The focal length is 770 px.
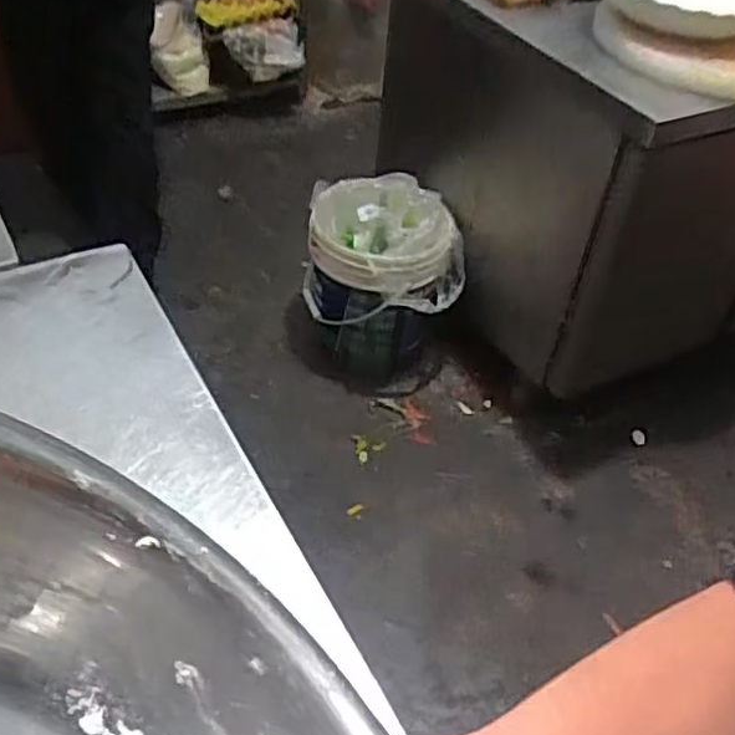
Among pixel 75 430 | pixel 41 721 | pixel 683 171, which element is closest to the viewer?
pixel 41 721

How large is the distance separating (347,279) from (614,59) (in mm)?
627

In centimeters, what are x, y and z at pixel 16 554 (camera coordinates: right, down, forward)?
(-17.9, 9.5, 39.2)

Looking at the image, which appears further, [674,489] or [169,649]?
[674,489]

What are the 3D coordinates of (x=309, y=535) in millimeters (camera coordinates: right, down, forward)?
(-112, 323, 1472)

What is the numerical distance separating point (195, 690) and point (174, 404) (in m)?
0.255

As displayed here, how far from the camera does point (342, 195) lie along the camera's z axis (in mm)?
1617

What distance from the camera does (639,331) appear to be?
1.575 meters

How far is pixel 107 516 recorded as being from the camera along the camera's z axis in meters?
0.409

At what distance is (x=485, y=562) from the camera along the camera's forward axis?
58.01 inches

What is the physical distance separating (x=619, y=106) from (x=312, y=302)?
0.835m

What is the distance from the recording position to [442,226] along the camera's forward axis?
5.238 ft

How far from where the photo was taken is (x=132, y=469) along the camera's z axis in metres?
0.583

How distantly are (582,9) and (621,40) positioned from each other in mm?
163

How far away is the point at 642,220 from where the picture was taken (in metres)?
1.321

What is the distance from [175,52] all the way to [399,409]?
1434mm

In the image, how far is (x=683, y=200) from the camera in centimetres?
132.2

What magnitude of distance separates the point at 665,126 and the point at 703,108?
88 millimetres

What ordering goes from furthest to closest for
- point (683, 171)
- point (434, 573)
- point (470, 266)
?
point (470, 266) → point (434, 573) → point (683, 171)

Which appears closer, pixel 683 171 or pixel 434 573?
pixel 683 171

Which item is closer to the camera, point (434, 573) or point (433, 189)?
point (434, 573)

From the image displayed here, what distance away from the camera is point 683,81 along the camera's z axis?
119.2 centimetres

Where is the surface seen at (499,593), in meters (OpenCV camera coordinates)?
(0.247, 0.423, 1.429)
